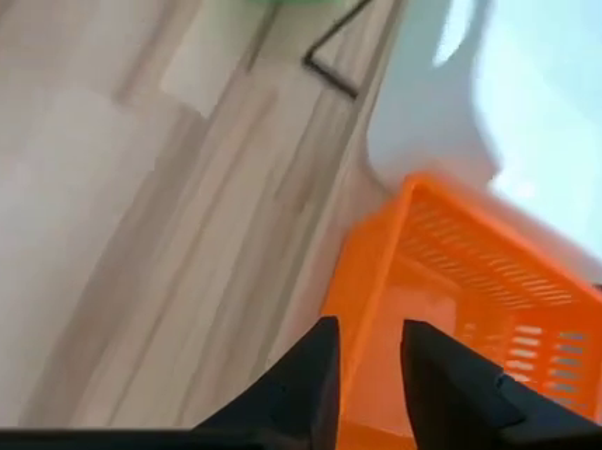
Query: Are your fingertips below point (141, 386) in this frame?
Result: No.
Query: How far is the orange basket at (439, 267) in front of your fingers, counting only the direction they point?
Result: Approximately 145mm.
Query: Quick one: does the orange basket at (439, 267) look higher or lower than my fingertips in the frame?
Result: Higher.
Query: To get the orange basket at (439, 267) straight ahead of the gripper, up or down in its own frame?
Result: Down.
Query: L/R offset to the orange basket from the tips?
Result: Right by 50mm.
